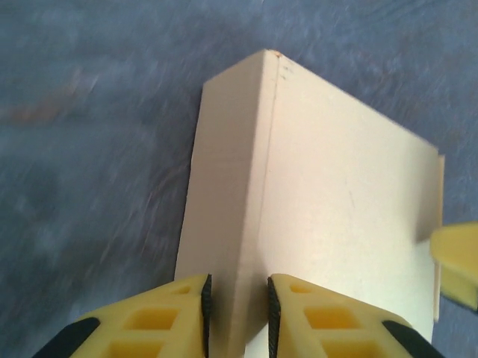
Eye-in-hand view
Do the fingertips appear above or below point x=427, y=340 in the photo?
above

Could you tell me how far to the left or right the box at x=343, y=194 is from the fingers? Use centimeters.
right 4.3 cm

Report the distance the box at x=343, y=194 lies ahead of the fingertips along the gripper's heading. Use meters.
0.037 m

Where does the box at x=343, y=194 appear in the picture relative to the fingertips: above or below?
above

